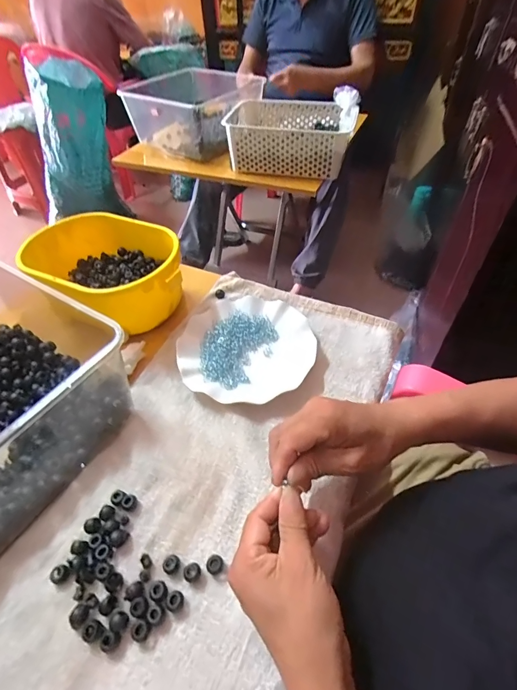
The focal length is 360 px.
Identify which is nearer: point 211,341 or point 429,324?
point 211,341

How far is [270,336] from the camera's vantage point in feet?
1.684

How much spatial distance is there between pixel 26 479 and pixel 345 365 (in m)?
0.394

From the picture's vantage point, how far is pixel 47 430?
40.4 centimetres

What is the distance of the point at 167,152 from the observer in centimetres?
102.0

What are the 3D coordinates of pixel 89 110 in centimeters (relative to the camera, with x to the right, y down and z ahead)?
(-63.6, -88.2, 133.8)

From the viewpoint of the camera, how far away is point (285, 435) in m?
0.314

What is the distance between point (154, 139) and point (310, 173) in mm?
539

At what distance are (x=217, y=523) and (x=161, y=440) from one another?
0.382ft

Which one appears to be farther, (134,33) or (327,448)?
(134,33)

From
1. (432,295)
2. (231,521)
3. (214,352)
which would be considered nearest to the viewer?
(231,521)

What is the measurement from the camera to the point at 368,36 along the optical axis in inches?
53.26

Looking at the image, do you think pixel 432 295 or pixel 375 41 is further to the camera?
pixel 375 41

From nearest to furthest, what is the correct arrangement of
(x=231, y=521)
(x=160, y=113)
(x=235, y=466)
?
(x=231, y=521) → (x=235, y=466) → (x=160, y=113)

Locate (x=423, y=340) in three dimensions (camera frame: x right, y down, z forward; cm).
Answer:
(50.5, -1.5, 109.2)

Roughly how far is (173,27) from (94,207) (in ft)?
4.549

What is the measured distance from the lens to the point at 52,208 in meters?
1.618

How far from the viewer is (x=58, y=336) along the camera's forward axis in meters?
0.578

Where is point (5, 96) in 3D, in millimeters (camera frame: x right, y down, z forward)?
(-1413, -1387, 1987)

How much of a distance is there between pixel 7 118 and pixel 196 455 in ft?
6.205

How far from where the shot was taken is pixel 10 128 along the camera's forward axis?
1503mm

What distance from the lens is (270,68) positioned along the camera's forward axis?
4.812 ft

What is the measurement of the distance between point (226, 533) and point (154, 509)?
0.262ft
